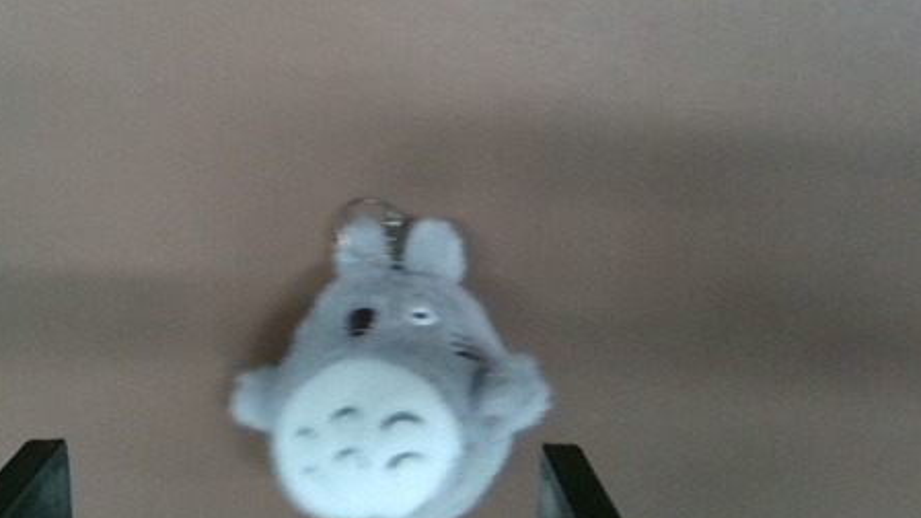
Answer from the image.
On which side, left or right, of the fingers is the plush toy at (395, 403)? Looks like right.
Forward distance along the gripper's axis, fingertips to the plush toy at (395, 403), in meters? Still 0.076 meters.
